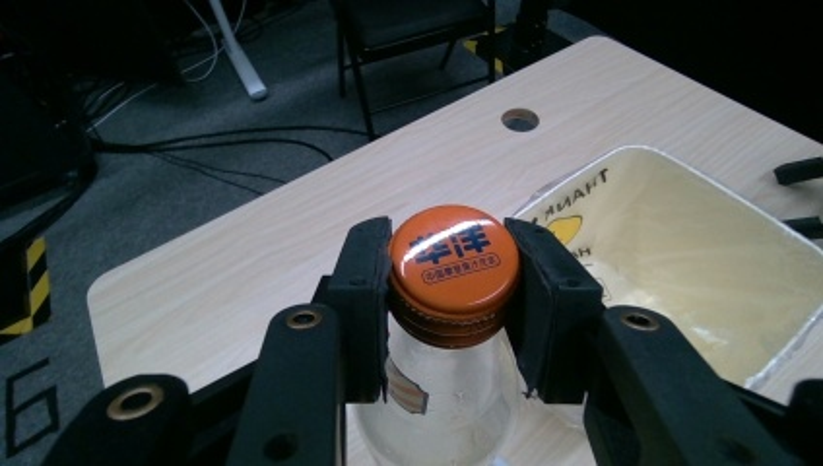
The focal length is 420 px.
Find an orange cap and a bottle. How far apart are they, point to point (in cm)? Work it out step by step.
Orange cap: pixel (453, 247), depth ≈ 9.3 cm
Bottle: pixel (441, 420), depth ≈ 10.5 cm
Offset in the image plane ≈ 4.4 cm
Depth offset = 10.5 - 9.3 = 1.2 cm
Total distance = sqrt(offset in the image plane^2 + depth offset^2) = sqrt(4.4^2 + 1.2^2) = 4.6 cm
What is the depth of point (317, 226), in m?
0.48
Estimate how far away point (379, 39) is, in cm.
111.5
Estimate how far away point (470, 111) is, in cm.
58.3
